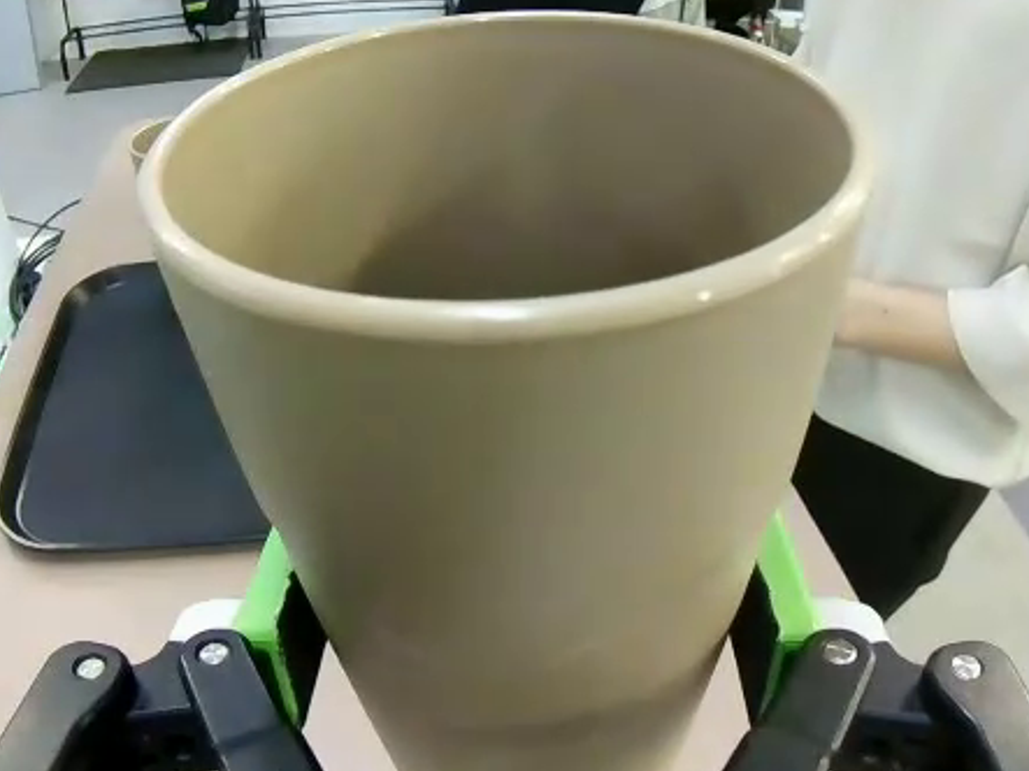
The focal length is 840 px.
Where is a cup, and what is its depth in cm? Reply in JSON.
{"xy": [502, 268], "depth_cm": 13.6}
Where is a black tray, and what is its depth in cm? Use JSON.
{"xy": [121, 465], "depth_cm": 54.1}
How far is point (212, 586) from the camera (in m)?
0.46
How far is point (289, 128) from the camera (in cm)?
10.9
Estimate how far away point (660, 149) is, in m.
0.12
